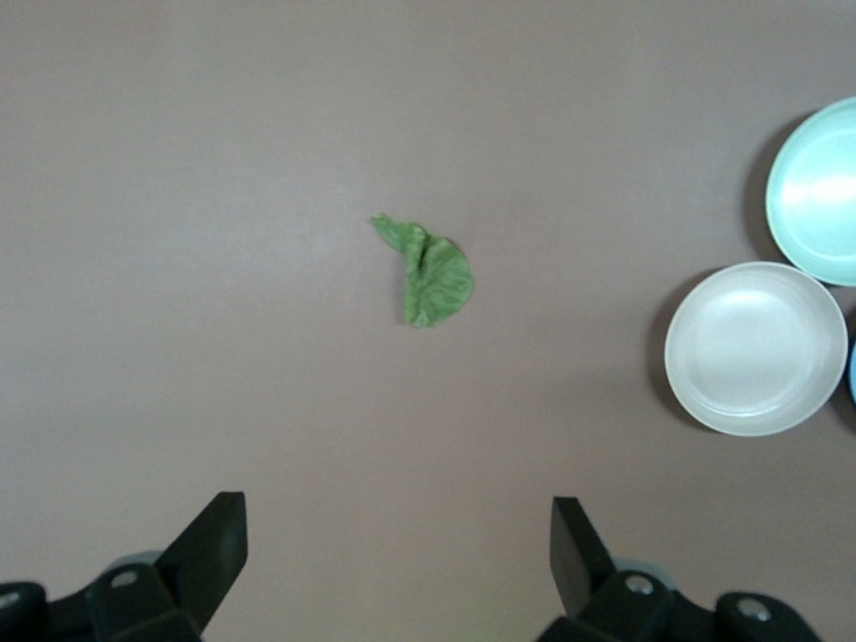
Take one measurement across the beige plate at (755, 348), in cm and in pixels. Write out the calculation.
Real size ≈ 19.8 cm
Edges: (716, 429), (796, 269)
Size in pixels = √((796 − 716)² + (429 − 269)²) = 179 px
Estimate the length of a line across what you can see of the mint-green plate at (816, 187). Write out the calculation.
Real size ≈ 16.7 cm
Edges: (810, 117), (810, 274)
Size in pixels = 274 − 117 = 157 px
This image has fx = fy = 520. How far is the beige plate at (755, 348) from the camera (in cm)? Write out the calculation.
Distance = focal length × real size ÷ size in pixels = 520 × 19.8 ÷ 179 = 57.5 cm
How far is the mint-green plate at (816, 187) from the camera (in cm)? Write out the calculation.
Distance = focal length × real size ÷ size in pixels = 520 × 16.7 ÷ 157 = 55.3 cm
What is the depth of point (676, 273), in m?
0.594
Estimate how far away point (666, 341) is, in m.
0.581
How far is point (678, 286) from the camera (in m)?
0.595
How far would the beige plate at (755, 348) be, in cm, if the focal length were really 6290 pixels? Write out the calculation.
Distance = focal length × real size ÷ size in pixels = 6290 × 19.8 ÷ 179 = 695.8 cm
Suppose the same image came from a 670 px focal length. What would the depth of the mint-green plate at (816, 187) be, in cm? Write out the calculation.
Distance = focal length × real size ÷ size in pixels = 670 × 16.7 ÷ 157 = 71.3 cm
